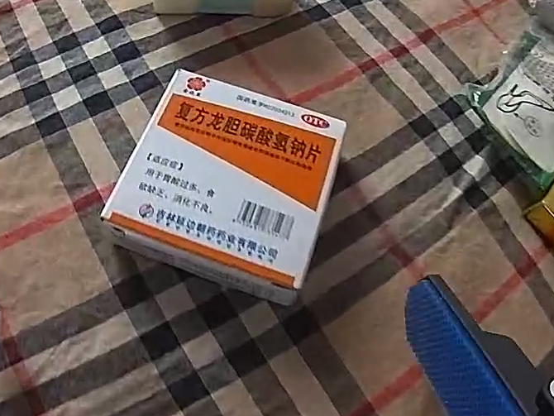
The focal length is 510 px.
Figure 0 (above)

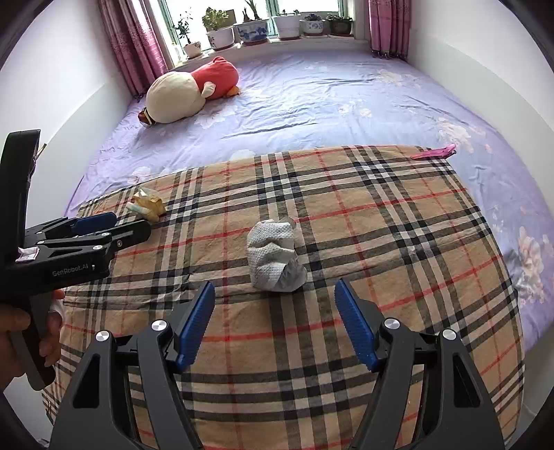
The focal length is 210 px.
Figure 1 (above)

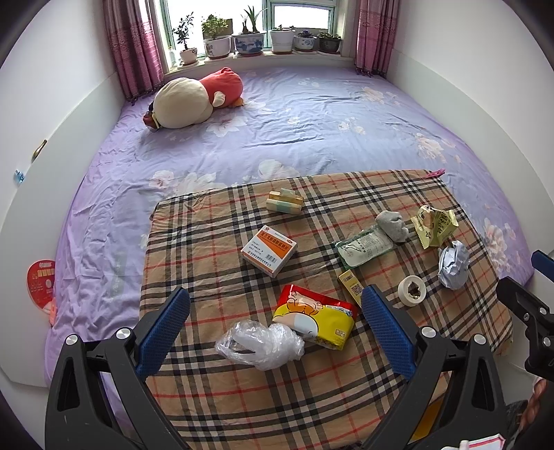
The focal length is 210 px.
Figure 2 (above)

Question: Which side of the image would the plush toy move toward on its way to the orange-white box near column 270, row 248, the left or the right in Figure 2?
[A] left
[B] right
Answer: B

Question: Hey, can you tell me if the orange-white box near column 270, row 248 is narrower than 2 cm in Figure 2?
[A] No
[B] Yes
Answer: A

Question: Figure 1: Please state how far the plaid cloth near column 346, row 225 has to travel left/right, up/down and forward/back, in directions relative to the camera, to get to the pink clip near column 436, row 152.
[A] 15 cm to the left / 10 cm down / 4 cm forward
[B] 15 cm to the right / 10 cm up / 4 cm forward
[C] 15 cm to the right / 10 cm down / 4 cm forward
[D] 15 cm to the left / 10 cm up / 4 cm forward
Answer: B

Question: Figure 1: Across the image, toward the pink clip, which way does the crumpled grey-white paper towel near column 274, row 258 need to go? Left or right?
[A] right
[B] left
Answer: A

